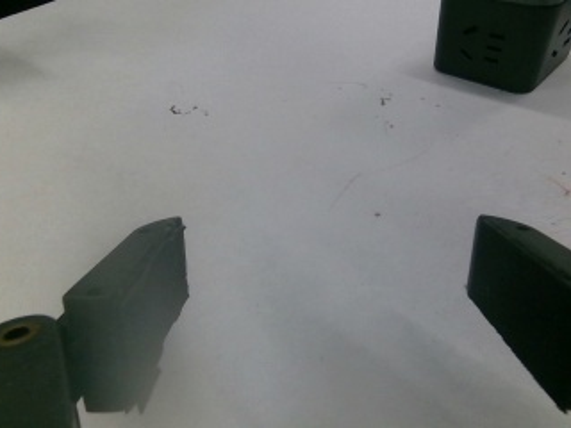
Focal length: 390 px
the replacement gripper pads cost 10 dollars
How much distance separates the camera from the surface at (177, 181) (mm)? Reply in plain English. Its depth is about 203 mm.
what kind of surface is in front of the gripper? a scuffed white tabletop
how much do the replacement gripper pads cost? the replacement gripper pads cost 10 dollars.
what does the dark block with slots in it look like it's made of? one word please plastic
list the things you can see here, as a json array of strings ["black power socket block", "two gripper fingers", "white surface", "dark marks"]
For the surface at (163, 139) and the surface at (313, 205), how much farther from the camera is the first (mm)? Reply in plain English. Close to 57 mm.
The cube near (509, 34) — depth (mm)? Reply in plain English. Its depth is about 188 mm.
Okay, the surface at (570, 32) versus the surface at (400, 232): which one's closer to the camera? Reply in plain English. I'd say the surface at (400, 232).
